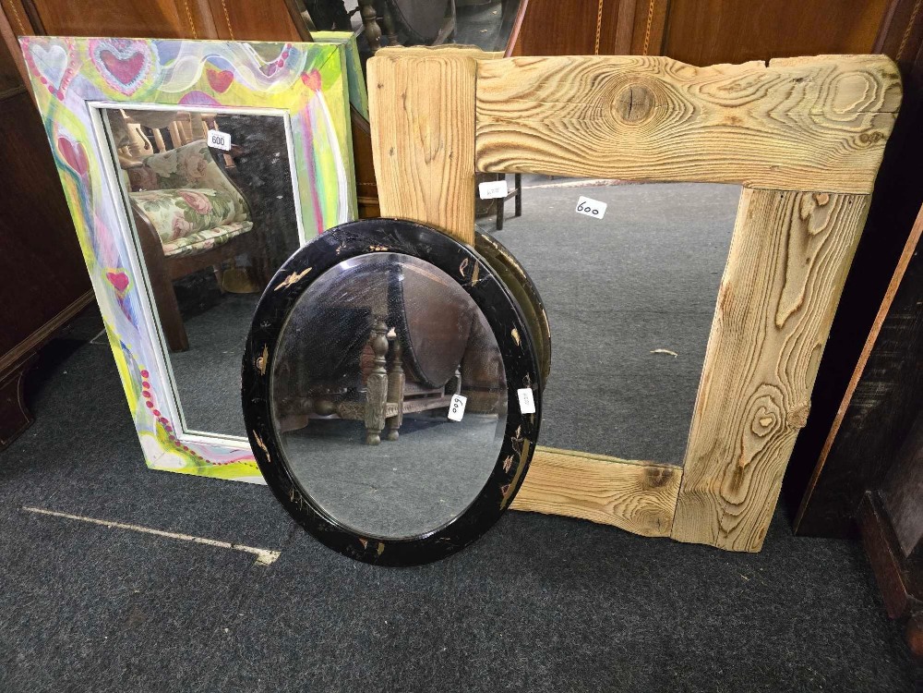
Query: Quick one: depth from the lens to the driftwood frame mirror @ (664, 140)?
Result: approximately 104.6 cm
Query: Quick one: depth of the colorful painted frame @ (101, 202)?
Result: approximately 130.0 cm
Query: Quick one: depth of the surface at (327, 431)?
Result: approximately 127.2 cm
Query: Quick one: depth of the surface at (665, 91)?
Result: approximately 102.2 cm
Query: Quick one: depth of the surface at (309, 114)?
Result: approximately 116.8 cm
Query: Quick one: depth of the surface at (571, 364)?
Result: approximately 133.2 cm
